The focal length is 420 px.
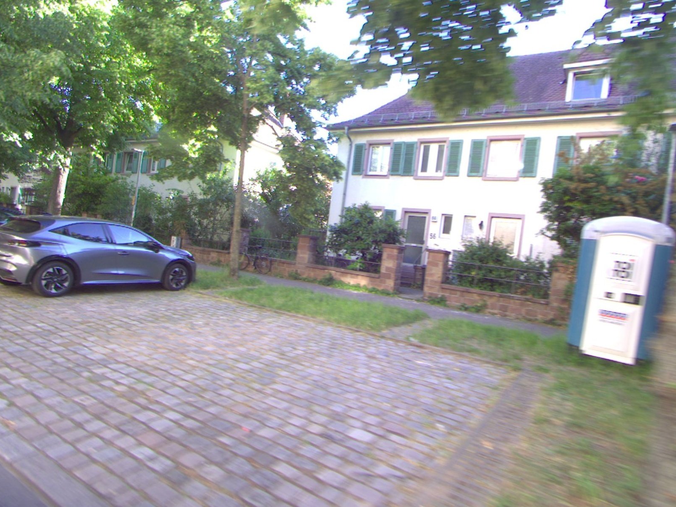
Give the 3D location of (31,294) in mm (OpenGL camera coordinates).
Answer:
(-5549, -720, -7737)

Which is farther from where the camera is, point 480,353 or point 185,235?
point 185,235

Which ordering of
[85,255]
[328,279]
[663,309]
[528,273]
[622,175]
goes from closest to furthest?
1. [622,175]
2. [663,309]
3. [85,255]
4. [528,273]
5. [328,279]

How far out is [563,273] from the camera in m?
10.3

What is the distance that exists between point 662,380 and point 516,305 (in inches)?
198

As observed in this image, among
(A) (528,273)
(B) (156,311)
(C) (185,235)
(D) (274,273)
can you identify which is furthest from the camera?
(C) (185,235)

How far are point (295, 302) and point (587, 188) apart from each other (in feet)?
23.3

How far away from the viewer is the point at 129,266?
8836mm

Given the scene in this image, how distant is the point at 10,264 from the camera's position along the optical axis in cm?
725

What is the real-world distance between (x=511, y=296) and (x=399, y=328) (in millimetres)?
4473

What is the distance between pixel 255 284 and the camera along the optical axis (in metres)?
11.8

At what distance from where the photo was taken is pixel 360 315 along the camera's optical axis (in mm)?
8246

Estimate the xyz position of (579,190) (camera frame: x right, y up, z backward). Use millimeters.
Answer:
(5557, 1380, -9422)

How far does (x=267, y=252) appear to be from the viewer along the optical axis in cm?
1679

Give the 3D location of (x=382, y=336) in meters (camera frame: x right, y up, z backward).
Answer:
(0.77, -1.39, -7.15)

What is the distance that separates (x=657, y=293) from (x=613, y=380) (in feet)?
4.97

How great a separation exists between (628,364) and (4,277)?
10225 mm

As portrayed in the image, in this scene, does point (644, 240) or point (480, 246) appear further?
point (480, 246)

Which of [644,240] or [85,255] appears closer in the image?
[644,240]

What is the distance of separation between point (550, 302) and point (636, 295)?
14.3 feet

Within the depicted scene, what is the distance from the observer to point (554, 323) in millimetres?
10150

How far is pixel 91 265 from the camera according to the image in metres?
8.15

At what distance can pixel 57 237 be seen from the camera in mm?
7716
